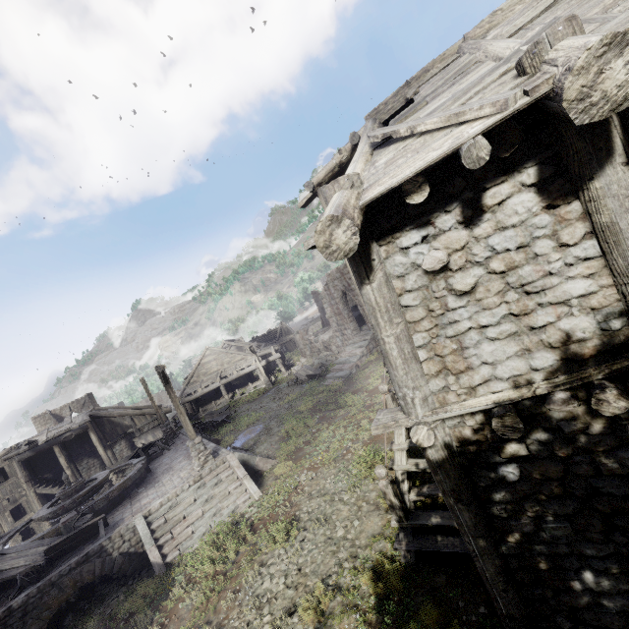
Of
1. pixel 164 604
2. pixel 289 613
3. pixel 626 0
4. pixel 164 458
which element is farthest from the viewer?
pixel 164 458

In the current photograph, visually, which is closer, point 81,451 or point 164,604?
point 164,604

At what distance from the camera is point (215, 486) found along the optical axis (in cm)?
1252

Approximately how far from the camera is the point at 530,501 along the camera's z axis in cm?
394

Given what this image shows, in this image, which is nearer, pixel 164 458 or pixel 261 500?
pixel 261 500

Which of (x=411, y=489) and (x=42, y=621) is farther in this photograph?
(x=42, y=621)

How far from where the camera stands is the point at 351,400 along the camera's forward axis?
63.2 feet

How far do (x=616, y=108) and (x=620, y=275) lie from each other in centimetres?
154

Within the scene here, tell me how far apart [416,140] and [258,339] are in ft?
201

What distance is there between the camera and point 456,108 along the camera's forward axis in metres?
3.77

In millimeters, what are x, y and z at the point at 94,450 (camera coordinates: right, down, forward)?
(-18279, 11328, 26172)

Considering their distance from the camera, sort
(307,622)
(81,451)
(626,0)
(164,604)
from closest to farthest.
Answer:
(626,0) → (307,622) → (164,604) → (81,451)

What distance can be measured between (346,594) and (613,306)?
288 inches

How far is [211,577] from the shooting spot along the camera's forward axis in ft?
29.1

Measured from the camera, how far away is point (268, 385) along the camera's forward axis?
104 ft

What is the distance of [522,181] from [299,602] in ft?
29.6

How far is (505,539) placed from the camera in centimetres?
415

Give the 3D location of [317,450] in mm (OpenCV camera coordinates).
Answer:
(148, 5850, 13516)

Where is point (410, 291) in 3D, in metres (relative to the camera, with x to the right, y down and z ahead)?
(1.27, -0.31, 4.18)

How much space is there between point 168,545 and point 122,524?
226 centimetres

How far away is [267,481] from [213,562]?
3719 mm

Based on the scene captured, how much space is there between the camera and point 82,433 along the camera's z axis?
2633 centimetres

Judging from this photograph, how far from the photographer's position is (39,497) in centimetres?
2264
